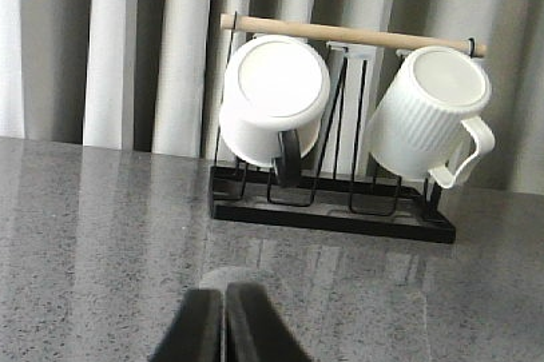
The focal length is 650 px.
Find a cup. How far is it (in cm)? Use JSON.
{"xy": [439, 94], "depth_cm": 53.9}
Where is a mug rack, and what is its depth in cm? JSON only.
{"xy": [340, 202], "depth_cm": 66.6}
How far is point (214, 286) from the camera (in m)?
0.46
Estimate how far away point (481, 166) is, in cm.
84.4
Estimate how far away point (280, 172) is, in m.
0.55
